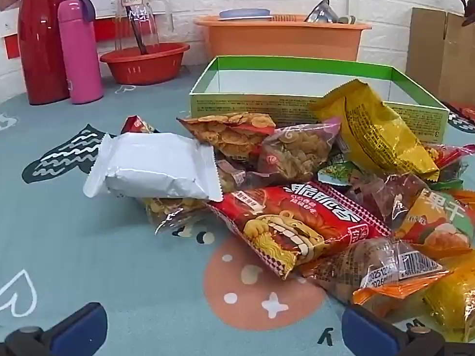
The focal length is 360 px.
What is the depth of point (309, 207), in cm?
24.9
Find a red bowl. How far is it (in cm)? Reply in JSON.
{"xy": [143, 60], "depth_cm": 60.2}
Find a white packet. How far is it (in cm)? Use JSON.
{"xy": [153, 167], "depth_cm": 25.4}
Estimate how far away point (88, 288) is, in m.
0.232
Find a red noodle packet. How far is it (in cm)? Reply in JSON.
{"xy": [294, 225], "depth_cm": 23.4}
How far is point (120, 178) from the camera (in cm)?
24.7
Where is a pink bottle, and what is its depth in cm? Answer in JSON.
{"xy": [80, 50], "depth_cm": 53.2}
